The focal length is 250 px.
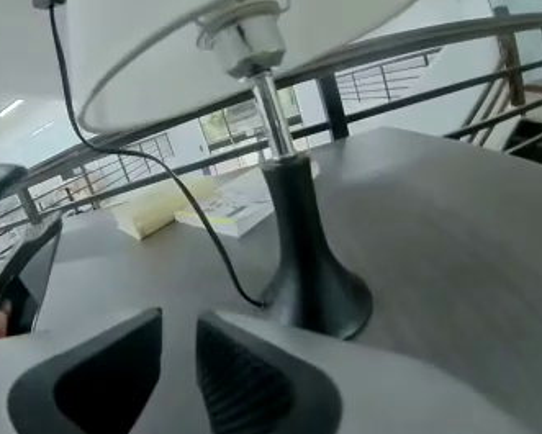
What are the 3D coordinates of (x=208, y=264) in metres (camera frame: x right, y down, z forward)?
(-0.081, 0.066, 0.328)

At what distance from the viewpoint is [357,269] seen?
265 mm

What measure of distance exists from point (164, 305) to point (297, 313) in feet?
0.52

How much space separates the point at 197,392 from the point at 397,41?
106.3 cm

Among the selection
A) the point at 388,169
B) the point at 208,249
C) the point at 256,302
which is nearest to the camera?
the point at 256,302

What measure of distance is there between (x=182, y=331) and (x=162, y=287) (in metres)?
0.09

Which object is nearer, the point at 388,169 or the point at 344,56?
the point at 388,169

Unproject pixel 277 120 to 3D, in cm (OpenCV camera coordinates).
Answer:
(0.7, -6.3, 16.0)

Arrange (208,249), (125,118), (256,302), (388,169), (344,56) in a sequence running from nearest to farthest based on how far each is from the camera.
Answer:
(125,118)
(256,302)
(208,249)
(388,169)
(344,56)

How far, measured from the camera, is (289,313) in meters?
0.20

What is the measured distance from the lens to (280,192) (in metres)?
0.17

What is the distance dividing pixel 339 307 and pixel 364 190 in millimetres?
269

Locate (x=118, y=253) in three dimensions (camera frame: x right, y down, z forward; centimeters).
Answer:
(-27.9, 7.7, 40.5)

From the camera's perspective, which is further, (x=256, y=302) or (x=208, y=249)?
(x=208, y=249)

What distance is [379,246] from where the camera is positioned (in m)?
0.29

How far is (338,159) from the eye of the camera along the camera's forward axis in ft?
1.98

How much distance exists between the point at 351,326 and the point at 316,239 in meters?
0.07

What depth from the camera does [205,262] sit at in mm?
333

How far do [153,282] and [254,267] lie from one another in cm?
14.0

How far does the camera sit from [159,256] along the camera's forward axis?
0.37 metres

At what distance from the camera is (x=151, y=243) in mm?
420

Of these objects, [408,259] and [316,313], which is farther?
[408,259]

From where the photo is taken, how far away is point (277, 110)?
0.520 feet
